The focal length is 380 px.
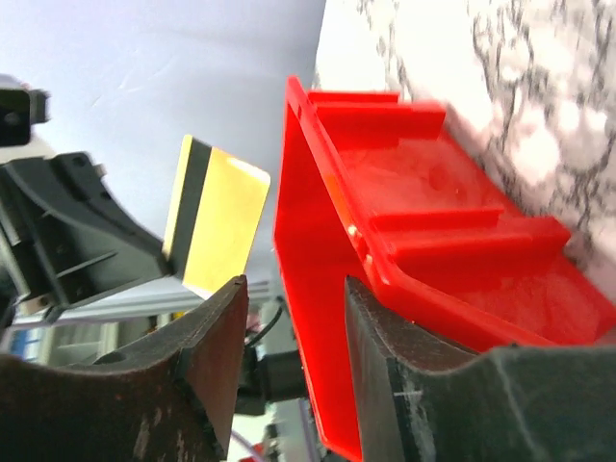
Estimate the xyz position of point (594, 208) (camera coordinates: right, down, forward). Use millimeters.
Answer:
(94, -8, 124)

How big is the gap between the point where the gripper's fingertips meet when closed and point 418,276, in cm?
5.3

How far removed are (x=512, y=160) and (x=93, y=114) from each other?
1.578 ft

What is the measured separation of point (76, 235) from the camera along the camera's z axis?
241mm

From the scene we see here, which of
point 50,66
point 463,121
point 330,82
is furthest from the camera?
point 50,66

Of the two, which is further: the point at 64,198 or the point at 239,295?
the point at 64,198

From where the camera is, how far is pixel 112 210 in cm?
24.6

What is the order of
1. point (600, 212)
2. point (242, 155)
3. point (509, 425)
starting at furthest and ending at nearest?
1. point (242, 155)
2. point (600, 212)
3. point (509, 425)

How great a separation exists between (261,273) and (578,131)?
746 mm

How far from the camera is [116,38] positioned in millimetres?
400

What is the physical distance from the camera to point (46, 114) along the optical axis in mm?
269

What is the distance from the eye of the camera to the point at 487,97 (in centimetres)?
16.6

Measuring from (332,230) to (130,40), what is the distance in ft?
1.08

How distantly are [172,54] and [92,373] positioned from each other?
458mm

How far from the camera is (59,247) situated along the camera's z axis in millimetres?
241

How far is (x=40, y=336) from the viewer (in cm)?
235.5

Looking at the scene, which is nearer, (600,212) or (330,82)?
(600,212)

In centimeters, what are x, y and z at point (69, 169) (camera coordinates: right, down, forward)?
(-16.4, -4.3, 25.3)

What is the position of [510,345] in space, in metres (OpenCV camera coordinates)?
(0.048, 0.027, 0.091)

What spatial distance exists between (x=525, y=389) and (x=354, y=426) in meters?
0.16

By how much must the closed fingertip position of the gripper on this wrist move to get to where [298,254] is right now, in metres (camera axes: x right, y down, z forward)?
(-0.002, -0.006, 0.104)

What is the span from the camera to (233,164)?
17.4 cm

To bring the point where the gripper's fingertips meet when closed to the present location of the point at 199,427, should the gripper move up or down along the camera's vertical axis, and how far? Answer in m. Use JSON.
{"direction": "down", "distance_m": 0.026}

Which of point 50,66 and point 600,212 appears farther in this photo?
point 50,66

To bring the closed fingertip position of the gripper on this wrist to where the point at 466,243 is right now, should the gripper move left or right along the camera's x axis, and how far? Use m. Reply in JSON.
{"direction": "right", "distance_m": 0.053}

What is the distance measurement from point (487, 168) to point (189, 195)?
14.4cm

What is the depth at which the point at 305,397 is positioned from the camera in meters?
0.51
